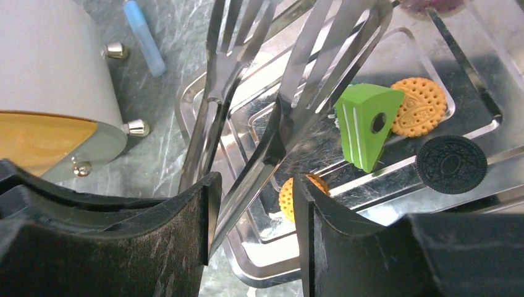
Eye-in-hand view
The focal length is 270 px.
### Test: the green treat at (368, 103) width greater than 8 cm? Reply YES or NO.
NO

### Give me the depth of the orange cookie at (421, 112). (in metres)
0.213 m

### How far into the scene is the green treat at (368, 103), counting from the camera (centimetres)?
19.4 cm

